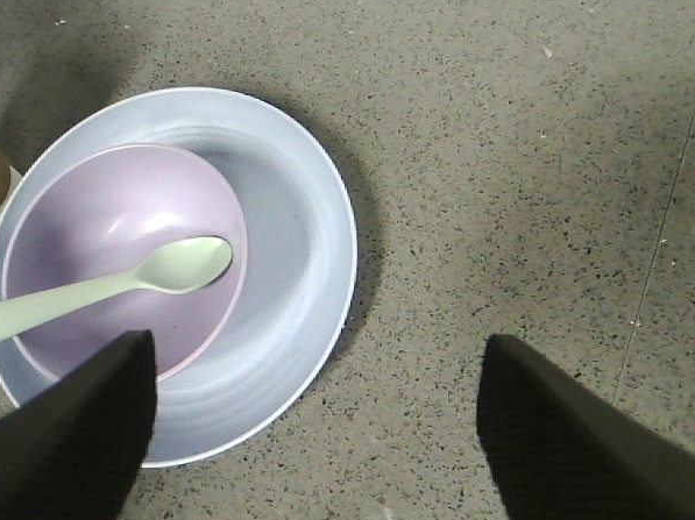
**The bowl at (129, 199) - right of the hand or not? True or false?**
False

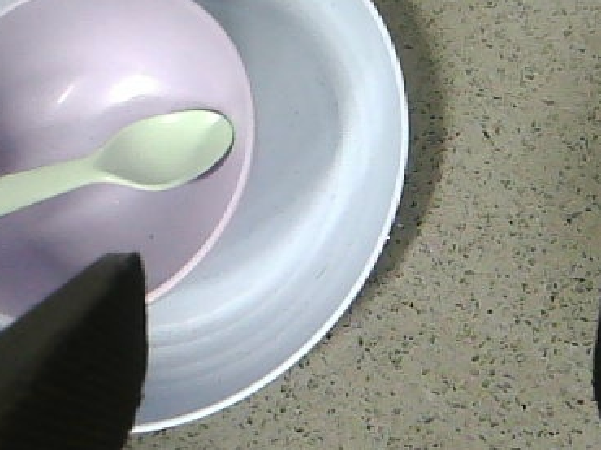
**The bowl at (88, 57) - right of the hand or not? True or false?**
False

